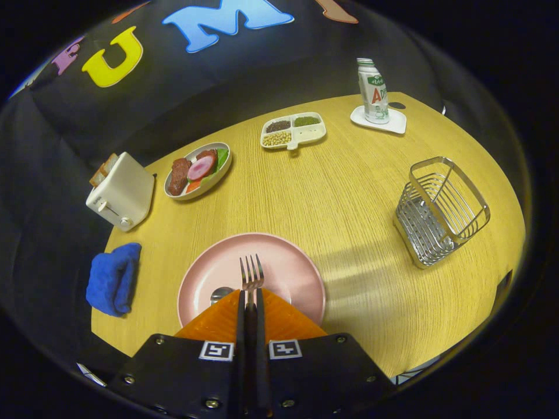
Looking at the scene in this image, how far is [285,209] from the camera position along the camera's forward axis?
0.993 ft

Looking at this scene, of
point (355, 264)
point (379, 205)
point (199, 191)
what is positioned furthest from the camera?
point (199, 191)

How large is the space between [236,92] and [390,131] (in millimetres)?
467

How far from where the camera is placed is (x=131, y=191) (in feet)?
1.167

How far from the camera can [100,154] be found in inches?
20.63

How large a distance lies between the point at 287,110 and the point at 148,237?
589 millimetres

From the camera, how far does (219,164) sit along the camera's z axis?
1.358 feet

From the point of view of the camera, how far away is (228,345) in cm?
6.1

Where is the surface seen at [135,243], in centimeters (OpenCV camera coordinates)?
(-31.5, 8.5, 33.0)

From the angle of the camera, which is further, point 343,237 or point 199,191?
point 199,191

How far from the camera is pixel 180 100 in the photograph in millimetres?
466

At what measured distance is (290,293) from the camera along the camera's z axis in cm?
20.8

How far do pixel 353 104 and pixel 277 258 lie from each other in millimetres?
554

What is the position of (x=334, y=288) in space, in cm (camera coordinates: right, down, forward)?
(6.9, 10.6, 20.3)

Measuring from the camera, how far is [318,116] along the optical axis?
442 millimetres

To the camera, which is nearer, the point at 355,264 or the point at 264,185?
the point at 355,264

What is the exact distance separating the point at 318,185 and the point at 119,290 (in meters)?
0.432

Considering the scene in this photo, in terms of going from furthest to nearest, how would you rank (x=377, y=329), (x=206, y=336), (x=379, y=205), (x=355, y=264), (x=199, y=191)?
1. (x=199, y=191)
2. (x=379, y=205)
3. (x=355, y=264)
4. (x=377, y=329)
5. (x=206, y=336)

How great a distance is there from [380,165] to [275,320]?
32.2cm

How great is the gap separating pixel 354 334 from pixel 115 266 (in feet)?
1.341

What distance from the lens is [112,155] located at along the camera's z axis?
35.1 centimetres

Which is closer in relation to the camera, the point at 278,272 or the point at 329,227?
the point at 278,272

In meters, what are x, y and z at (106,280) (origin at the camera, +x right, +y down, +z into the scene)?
(-0.316, 0.151, 0.221)
